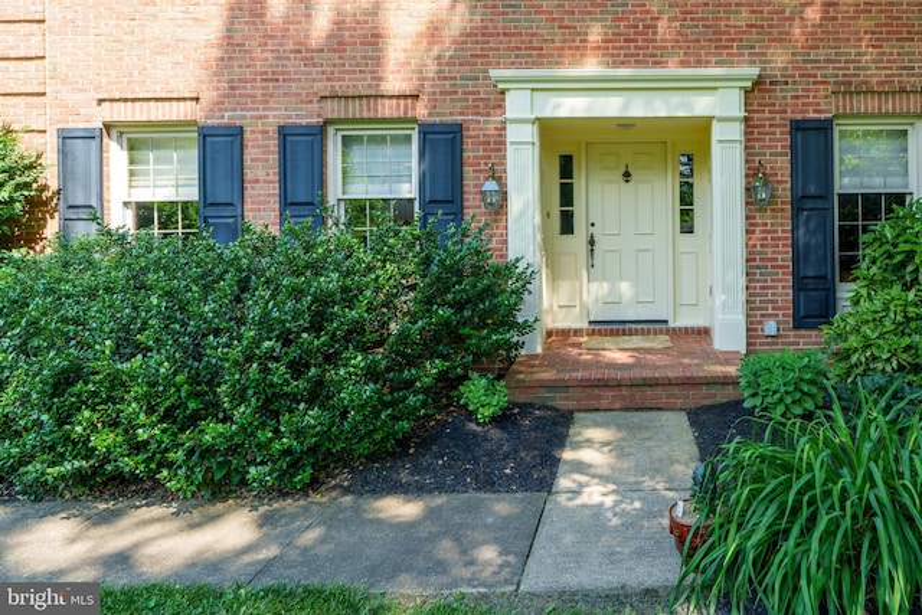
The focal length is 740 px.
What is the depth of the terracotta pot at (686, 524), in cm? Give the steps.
Opposite edges: (689, 497), (689, 555)
Physical size ≈ 24.3 cm
Size in pixels = 555 − 497 = 58 px
Distance from the camera = focal length × physical size / size in pixels = 740 × 24.3 / 58 = 310.0 cm
